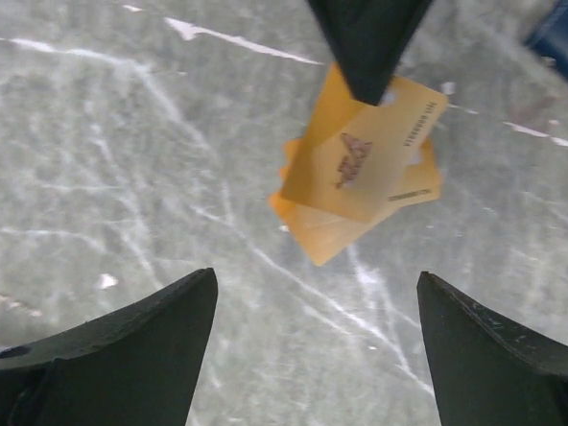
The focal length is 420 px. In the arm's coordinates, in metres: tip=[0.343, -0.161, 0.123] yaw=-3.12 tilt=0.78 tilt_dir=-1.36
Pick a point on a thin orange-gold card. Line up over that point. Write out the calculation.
Thin orange-gold card: pixel (360, 143)
Going straight down, the gripper lands at: (356, 239)
Gap right in the picture ≈ 0.007 m
Gap up in the picture ≈ 0.054 m
Picture right, in the arm's axes = (cos(yaw), sin(yaw)) = (cos(-3.12), sin(-3.12)) = (-1.000, -0.022)
Picture up, in the arm's axes = (-sin(yaw), cos(yaw)) = (0.022, -1.000)
Move = gap right × picture right + gap up × picture up = 0.007 × (-1.000, -0.022) + 0.054 × (0.022, -1.000) = (-0.006, -0.054) m
New position = tip + move = (0.343, -0.161) + (-0.006, -0.054) = (0.337, -0.215) m
Length of the move = √((-0.006)² + (-0.054)²) = 0.054 m
Lined up already (within 0.02 m)? 0.054 ≥ 0.02, so no
